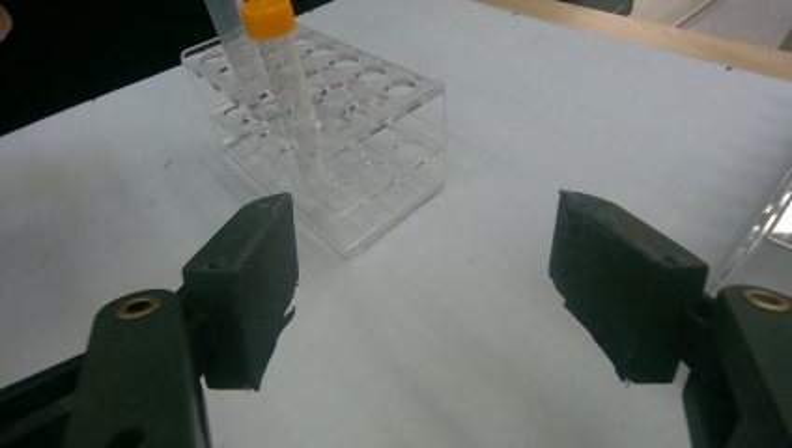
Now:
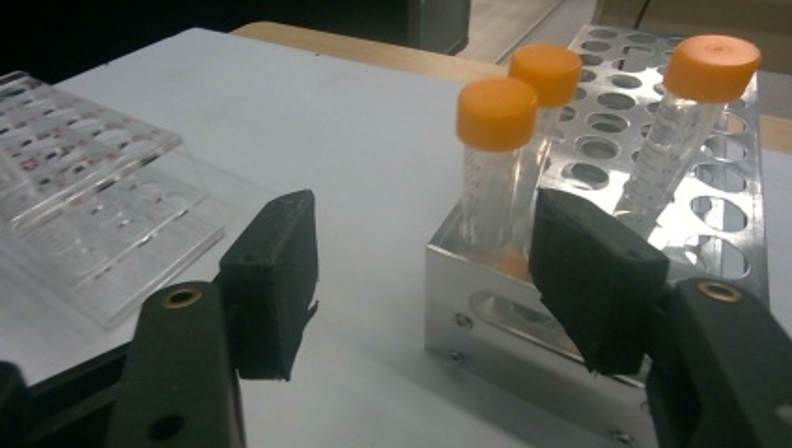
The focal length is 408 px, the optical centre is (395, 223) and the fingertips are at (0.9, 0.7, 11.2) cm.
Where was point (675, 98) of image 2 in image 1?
out of view
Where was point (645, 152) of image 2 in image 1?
out of view
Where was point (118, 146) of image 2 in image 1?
[383, 89]
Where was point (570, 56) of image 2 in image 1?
out of view
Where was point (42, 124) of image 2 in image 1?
[309, 62]
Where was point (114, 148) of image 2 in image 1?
[380, 91]
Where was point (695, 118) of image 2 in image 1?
out of view
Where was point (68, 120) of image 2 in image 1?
[330, 60]
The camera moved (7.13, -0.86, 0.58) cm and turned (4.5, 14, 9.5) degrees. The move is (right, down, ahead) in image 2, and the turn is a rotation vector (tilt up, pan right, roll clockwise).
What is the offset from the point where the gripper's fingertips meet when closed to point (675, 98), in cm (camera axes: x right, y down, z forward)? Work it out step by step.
Match in image 1: out of view, so can't triangulate
Depth by eye ≈ 12.0 cm
Right of the camera = (x - centre x) · depth / focal length = (675 - 395) · 12.0 / 408 = 8.2 cm
Down from the camera = (y - centre y) · depth / focal length = (98 - 223) · 12.0 / 408 = -3.7 cm
Offset = (right, down, depth) - fingertips = (8.2, -3.7, 12.0) - (0.9, 0.7, 11.2) = (7.3, -4.4, 0.8) cm
Between the fingers? no
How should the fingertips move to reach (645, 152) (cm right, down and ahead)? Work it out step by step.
Match in image 1: out of view, so can't triangulate
Depth by eye ≈ 14.3 cm
Right of the camera = (x - centre x) · depth / focal length = (645 - 395) · 14.3 / 408 = 8.8 cm
Down from the camera = (y - centre y) · depth / focal length = (152 - 223) · 14.3 / 408 = -2.5 cm
Offset = (right, down, depth) - fingertips = (8.8, -2.5, 14.3) - (0.9, 0.7, 11.2) = (7.9, -3.2, 3.1) cm
Between the fingers? no
